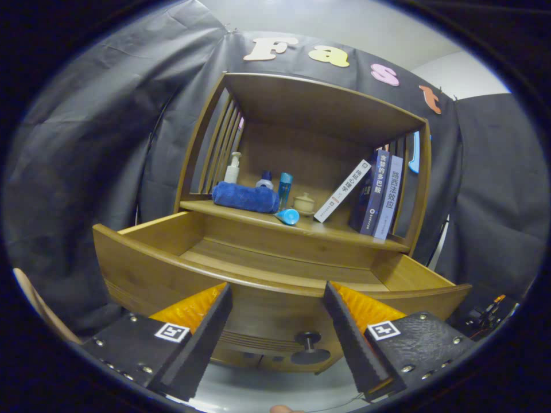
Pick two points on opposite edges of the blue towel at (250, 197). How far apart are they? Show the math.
Real span: about 16.4 cm
Edge pixels: (212, 193), (278, 201)
Span in pixels = sqrt((278 - 212)^2 + (201 - 193)^2) = 66 px
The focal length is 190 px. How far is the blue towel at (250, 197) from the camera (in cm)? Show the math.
Depth = focal length * real span / span in pixels = 190 * 16.4 / 66 = 47.2 cm
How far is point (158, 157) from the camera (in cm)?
60.9
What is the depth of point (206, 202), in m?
0.441
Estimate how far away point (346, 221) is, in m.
0.685
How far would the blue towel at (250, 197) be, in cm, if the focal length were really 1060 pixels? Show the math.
Depth = focal length * real span / span in pixels = 1060 * 16.4 / 66 = 263.4 cm
